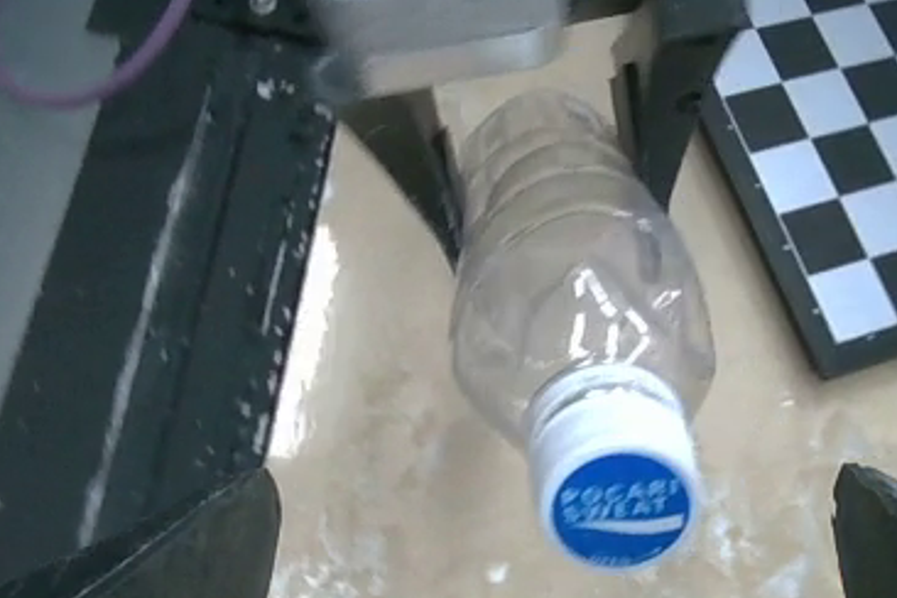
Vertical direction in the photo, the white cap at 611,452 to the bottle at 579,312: up.
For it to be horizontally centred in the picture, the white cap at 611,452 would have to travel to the left.
